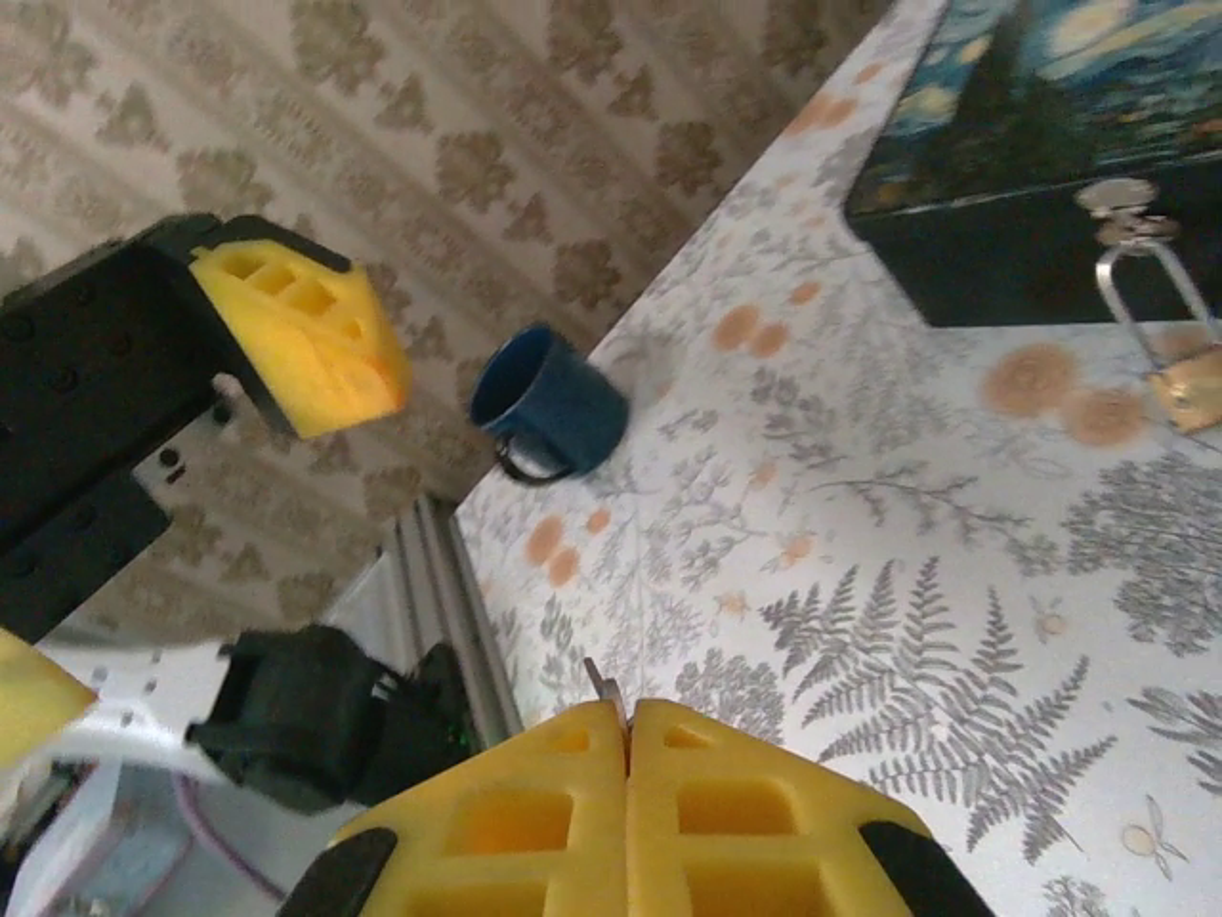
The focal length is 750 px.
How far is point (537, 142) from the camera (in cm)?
63.7
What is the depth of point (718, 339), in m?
0.525
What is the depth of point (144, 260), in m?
0.193
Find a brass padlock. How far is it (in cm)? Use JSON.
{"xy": [1186, 383], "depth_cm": 26.3}
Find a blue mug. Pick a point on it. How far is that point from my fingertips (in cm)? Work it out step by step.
Where the fingertips would meet: at (626, 742), depth ≈ 9.3 cm
Blue mug: at (548, 409), depth ≈ 50.1 cm
Ahead = object depth - fingertip depth = 50.1 - 9.3 = 40.8 cm
Right of the fingertips ≈ -4.7 cm
Down from the fingertips ≈ -6.8 cm
Distance = √(ahead² + right² + down²) = √(40.8² + (-4.7)² + (-6.8)²) = 41.6 cm
